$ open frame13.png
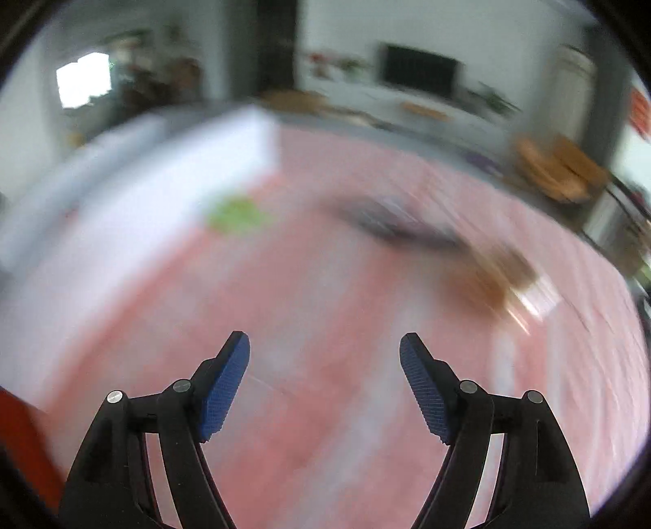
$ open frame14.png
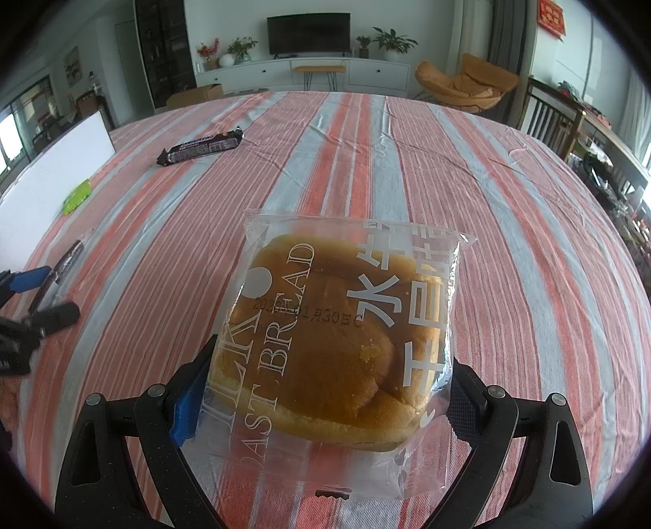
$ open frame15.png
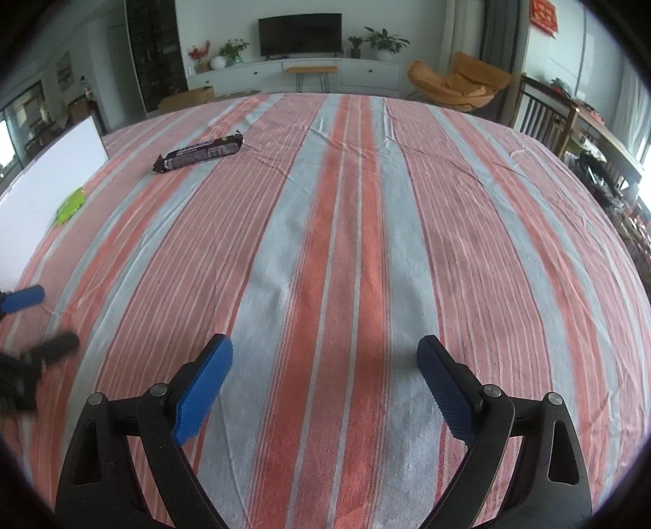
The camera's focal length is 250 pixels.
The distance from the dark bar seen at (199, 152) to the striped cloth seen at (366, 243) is 20.7 cm.
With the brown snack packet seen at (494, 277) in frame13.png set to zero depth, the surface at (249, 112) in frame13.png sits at 5.7 cm.
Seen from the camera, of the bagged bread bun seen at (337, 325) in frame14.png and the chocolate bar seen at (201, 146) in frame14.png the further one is the chocolate bar.
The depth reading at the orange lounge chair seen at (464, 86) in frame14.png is 132.4 cm.
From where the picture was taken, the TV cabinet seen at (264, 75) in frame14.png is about 199.4 cm away.
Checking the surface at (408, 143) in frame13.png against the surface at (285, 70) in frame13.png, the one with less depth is the surface at (408, 143) in frame13.png.
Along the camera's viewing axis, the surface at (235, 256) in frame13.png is 23.0 cm out.
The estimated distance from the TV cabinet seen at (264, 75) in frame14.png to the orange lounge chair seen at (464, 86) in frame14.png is 192.8 cm.
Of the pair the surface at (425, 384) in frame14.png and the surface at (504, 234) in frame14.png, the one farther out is the surface at (504, 234) in frame14.png.
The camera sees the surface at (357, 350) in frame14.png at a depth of 7.7 cm.
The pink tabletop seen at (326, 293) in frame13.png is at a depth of 20.8 cm.
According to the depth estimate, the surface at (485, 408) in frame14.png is 6.1 cm from the camera.
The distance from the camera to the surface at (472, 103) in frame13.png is 178.9 cm.
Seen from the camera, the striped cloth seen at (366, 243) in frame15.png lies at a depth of 15.8 cm.
